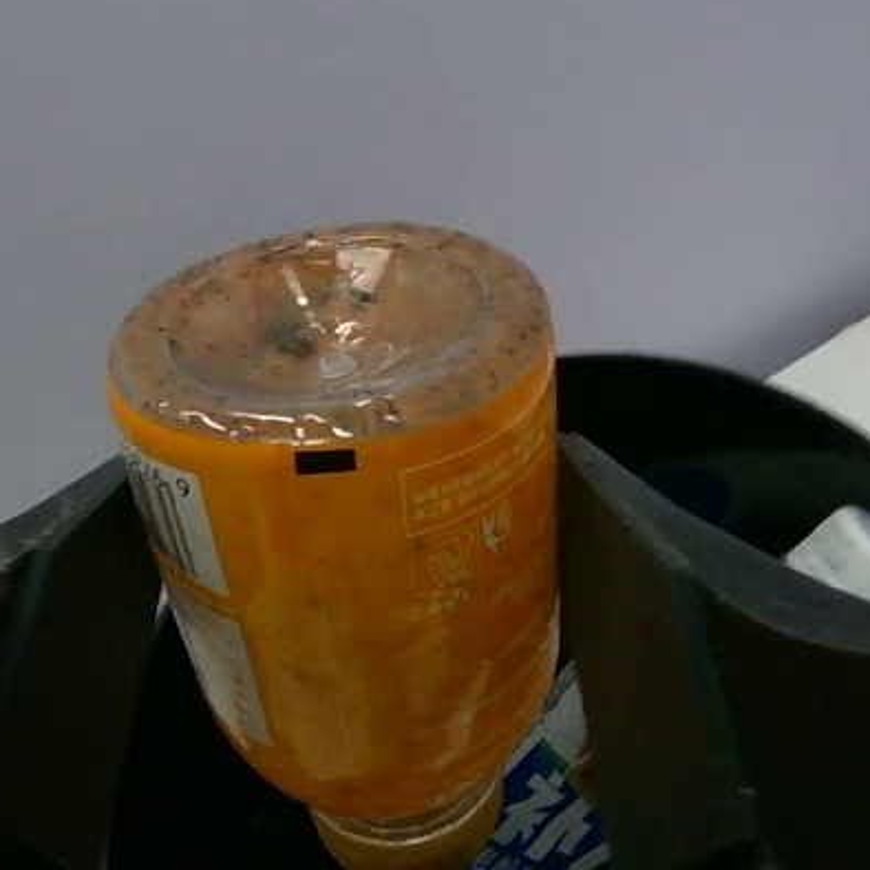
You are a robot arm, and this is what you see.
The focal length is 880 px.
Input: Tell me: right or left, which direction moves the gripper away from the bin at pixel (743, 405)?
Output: left
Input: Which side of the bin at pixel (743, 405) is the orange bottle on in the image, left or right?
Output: left
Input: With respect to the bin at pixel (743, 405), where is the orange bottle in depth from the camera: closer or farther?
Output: closer
